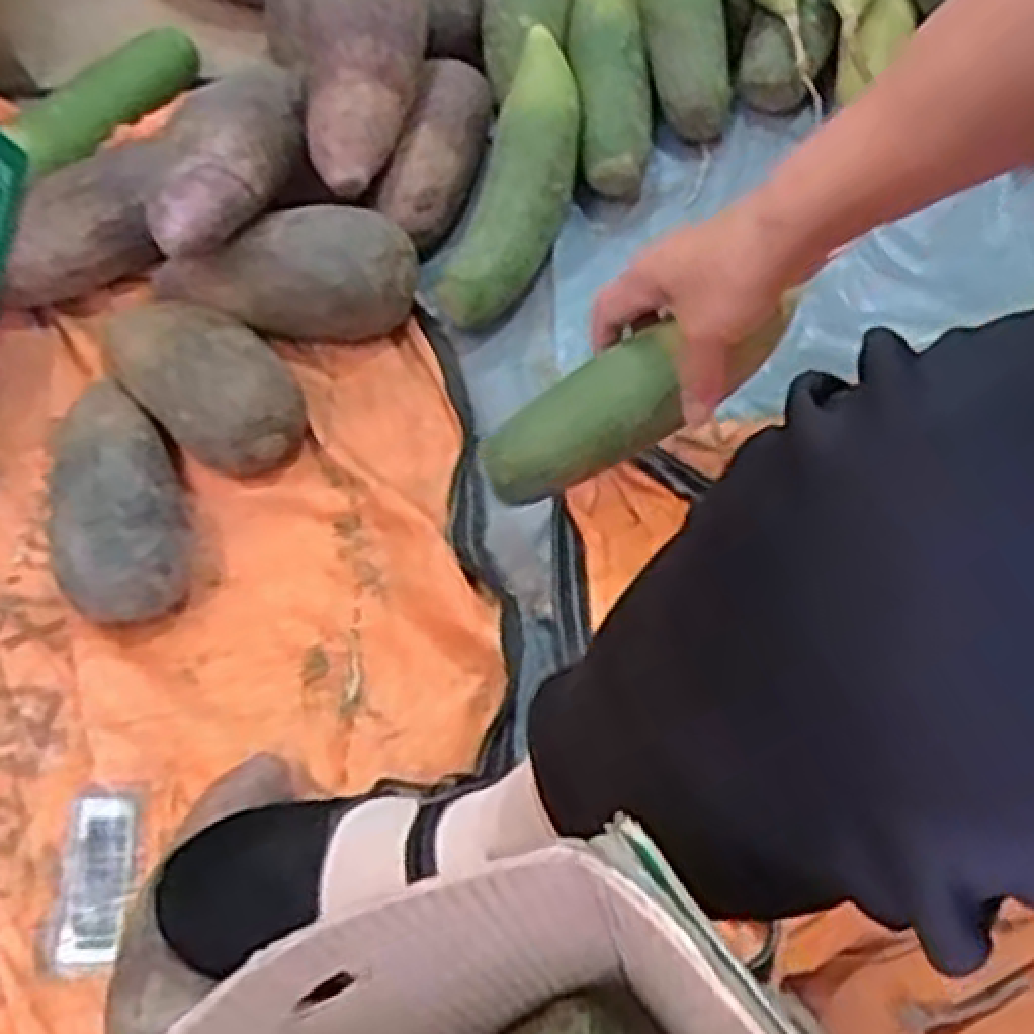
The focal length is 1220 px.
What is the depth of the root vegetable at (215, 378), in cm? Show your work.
Endpoints: (132, 302), (287, 463)
Actual size ≈ 13.1 cm
Size in pixels = √((287 − 132)² + (463 − 302)²) = 223 px
Depth = focal length × actual size ÷ size in pixels = 1220 × 13.1 ÷ 223 = 71.7 cm
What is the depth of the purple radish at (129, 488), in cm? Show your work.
Endpoints: (99, 380), (136, 625)
Actual size ≈ 13.8 cm
Size in pixels = √((136 − 99)² + (625 − 380)²) = 248 px
Depth = focal length × actual size ÷ size in pixels = 1220 × 13.8 ÷ 248 = 67.9 cm
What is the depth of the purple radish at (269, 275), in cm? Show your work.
Endpoints: (155, 273), (417, 288)
Actual size ≈ 15.8 cm
Size in pixels = √((417 − 155)² + (288 − 273)²) = 262 px
Depth = focal length × actual size ÷ size in pixels = 1220 × 15.8 ÷ 262 = 73.6 cm
